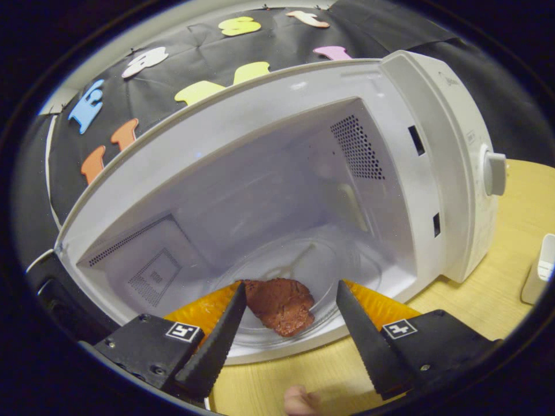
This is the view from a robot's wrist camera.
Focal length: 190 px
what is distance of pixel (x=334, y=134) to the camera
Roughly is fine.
About 148 millimeters from the camera.
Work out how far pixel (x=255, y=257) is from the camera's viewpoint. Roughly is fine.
It's 348 millimeters away.
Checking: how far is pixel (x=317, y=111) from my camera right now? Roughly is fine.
89 millimeters.
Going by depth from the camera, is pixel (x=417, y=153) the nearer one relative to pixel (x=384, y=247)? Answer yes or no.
yes
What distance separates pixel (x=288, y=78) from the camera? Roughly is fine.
The depth is 75 millimeters.
